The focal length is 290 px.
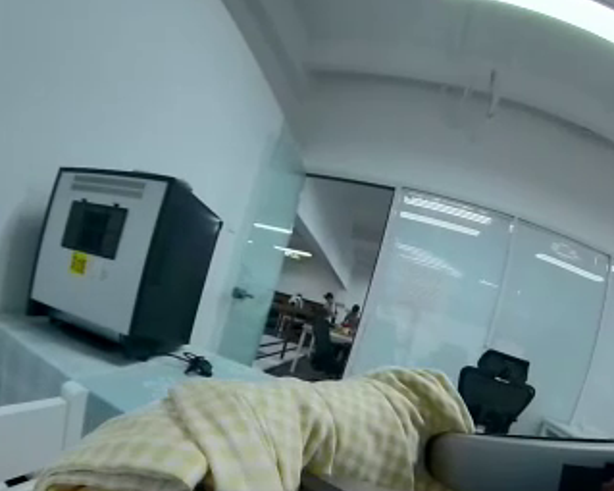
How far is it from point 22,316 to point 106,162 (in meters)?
0.652

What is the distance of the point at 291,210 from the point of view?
2.834 meters

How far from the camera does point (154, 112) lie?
1204mm

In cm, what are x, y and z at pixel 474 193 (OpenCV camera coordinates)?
(146.1, -51.0, 250.6)

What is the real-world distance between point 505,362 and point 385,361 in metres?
1.003

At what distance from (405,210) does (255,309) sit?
1601 millimetres

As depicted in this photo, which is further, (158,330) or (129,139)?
(129,139)

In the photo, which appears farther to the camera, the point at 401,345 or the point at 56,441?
the point at 401,345

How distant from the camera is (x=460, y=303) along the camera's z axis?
2333mm

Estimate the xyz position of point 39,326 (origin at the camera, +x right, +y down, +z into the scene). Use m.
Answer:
(-0.790, 0.188, 0.634)

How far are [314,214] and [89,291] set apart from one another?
310.4 centimetres

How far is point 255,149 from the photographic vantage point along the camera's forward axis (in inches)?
81.44

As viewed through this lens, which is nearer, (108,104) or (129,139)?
(108,104)

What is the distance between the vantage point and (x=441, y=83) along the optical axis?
2.749 meters

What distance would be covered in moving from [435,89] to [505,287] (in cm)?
199.4

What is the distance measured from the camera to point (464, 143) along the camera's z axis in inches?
103.66

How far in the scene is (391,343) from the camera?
237.8cm

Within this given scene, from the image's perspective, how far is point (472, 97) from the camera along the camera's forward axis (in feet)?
8.940

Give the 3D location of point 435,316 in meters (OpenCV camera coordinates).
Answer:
(1.108, 0.559, 2.354)

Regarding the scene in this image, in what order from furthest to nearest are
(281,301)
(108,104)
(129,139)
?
(281,301) > (129,139) > (108,104)

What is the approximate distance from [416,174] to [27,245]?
277.2 cm

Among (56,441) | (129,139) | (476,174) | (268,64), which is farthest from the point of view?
(476,174)

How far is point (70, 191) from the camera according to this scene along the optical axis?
698mm
